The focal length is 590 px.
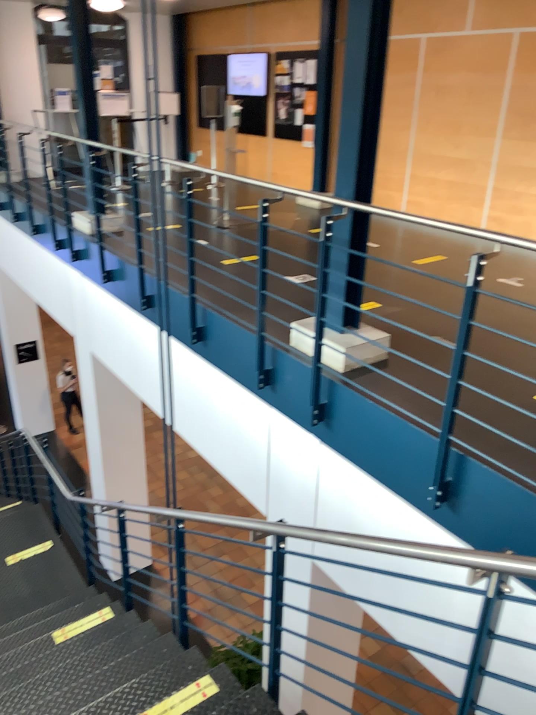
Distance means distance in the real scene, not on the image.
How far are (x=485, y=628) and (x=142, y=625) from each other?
2.60 meters

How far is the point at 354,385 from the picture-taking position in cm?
324

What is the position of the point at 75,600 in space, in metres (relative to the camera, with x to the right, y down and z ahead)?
(-1.47, 1.92, 4.51)

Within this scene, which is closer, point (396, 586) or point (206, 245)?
point (396, 586)

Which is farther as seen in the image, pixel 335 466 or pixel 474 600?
pixel 335 466

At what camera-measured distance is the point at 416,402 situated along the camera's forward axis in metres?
3.08

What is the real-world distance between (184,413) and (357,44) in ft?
9.47

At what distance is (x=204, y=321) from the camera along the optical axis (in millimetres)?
4328

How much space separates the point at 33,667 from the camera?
11.7 ft

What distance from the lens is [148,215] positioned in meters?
2.67

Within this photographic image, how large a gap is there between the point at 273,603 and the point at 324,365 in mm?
1313

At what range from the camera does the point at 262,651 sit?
258 cm

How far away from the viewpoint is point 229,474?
4.57 meters

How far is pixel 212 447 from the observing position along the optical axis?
466 centimetres

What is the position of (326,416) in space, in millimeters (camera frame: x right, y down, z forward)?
(340, 378, 3348)

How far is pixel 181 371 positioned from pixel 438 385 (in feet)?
7.07

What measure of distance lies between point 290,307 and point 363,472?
99 centimetres

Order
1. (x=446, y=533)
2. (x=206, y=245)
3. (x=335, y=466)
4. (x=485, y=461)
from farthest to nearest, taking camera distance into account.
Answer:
(x=206, y=245), (x=335, y=466), (x=446, y=533), (x=485, y=461)

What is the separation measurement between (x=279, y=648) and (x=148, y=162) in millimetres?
2181

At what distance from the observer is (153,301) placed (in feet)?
9.38

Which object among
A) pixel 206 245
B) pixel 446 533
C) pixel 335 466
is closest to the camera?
pixel 446 533

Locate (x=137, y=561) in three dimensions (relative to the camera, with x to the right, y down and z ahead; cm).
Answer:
(-85, 138, 383)
